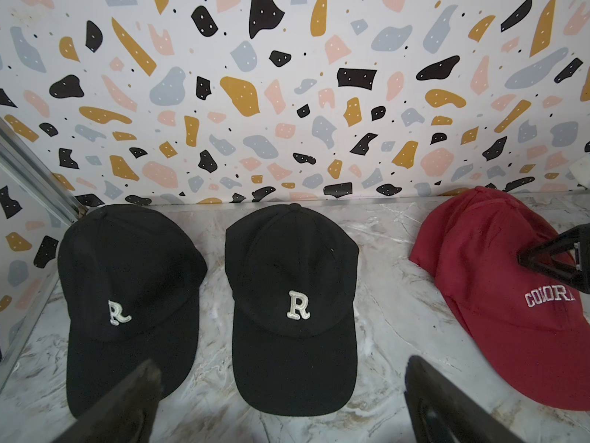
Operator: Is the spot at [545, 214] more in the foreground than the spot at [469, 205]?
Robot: no
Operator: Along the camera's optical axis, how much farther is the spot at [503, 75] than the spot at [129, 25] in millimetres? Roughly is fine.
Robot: 75
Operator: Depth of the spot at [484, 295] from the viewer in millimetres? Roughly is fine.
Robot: 327
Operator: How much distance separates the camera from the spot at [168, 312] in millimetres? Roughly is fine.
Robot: 320
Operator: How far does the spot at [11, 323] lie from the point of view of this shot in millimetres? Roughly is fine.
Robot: 358
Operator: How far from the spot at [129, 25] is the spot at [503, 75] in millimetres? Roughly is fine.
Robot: 475
